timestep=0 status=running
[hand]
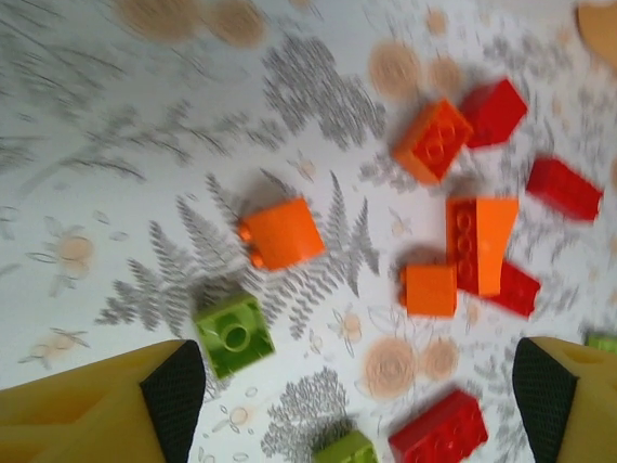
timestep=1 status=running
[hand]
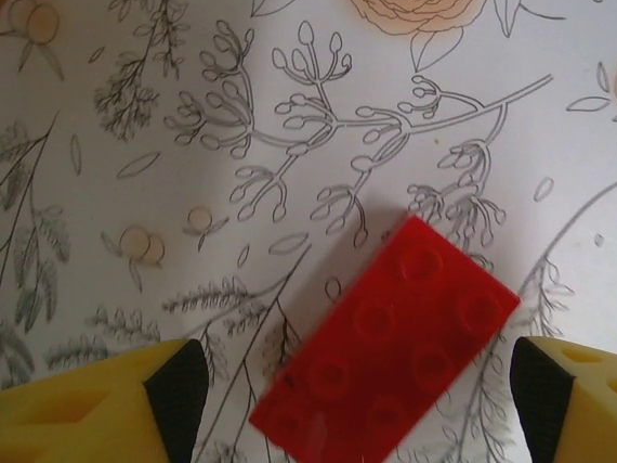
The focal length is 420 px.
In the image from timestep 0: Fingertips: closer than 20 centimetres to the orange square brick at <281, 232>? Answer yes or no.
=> yes
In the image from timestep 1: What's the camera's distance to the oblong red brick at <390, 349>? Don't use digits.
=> ten centimetres
